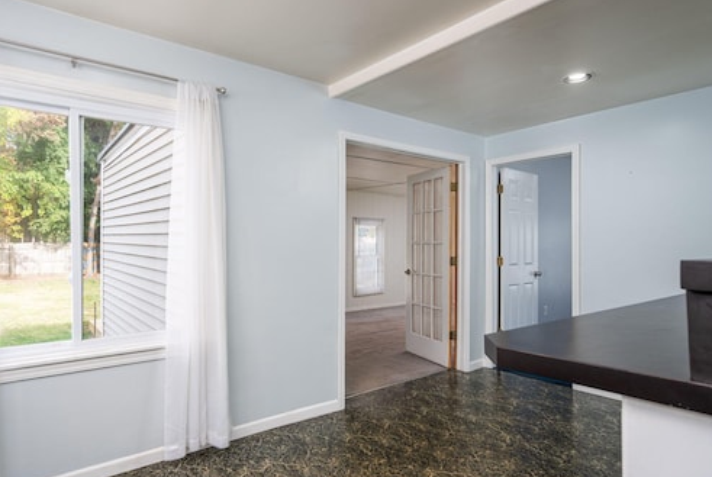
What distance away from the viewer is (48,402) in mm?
2226

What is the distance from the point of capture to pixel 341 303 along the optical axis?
3548 millimetres

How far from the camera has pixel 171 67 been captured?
260 cm

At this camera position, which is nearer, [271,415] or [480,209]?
[271,415]

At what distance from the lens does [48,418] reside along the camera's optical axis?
223 centimetres

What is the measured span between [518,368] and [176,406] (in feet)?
7.94

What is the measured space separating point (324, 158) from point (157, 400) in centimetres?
206

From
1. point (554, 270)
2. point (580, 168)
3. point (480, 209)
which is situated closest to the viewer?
point (580, 168)

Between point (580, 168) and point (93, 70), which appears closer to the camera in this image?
point (93, 70)

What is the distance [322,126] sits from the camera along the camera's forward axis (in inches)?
133

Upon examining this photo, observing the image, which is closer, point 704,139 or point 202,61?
point 202,61

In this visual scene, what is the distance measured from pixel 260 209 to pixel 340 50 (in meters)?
1.21

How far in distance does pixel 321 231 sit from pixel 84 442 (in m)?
2.03

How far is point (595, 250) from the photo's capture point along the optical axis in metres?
3.96

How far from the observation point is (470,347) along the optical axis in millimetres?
4632

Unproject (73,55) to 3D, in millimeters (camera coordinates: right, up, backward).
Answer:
(-1575, 1017, -2232)

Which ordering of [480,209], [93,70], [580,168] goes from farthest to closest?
[480,209] → [580,168] → [93,70]

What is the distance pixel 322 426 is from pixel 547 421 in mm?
1676

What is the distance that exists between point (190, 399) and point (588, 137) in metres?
3.90

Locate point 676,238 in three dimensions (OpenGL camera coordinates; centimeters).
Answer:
(246, 1, -351)

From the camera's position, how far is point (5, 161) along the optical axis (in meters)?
2.17

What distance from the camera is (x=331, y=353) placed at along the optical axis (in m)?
3.47

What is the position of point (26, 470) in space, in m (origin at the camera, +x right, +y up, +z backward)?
(-1.73, -1.22, -2.16)
